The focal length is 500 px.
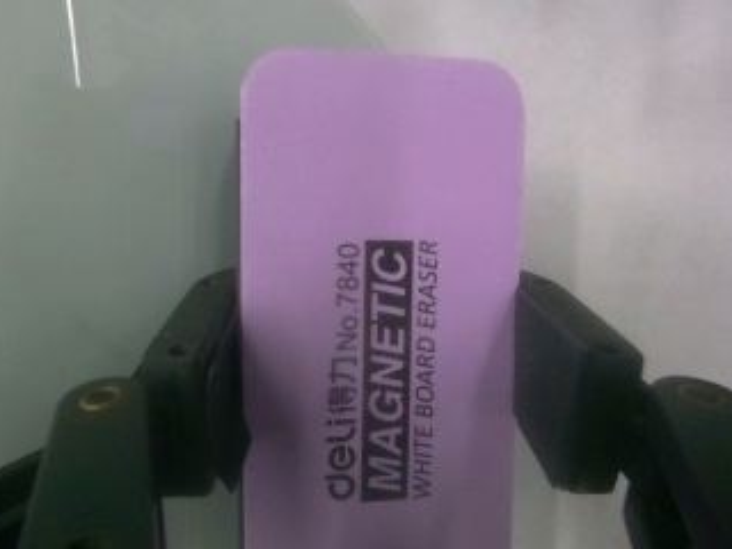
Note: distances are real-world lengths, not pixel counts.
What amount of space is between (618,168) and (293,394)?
0.458ft

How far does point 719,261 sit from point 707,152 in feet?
0.117

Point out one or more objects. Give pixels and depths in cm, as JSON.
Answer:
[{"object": "purple whiteboard eraser", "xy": [383, 284], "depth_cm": 7.8}]

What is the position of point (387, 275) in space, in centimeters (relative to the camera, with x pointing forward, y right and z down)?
(7.8, 0.3, 0.0)

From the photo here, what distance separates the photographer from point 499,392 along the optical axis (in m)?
0.082

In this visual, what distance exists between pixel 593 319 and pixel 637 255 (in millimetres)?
95

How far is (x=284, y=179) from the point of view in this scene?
77 millimetres

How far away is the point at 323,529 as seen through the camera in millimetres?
76

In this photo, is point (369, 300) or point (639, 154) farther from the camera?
point (639, 154)

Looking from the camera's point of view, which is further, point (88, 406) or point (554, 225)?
point (554, 225)

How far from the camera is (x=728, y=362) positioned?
0.144m

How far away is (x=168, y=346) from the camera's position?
0.065 metres

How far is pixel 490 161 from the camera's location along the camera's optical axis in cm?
8.3

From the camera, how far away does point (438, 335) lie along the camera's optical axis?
0.261ft

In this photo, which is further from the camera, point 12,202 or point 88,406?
point 12,202

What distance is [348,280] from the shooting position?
0.253ft

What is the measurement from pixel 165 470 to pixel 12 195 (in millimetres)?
60

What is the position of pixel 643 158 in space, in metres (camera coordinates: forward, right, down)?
(0.166, 0.088, -0.037)
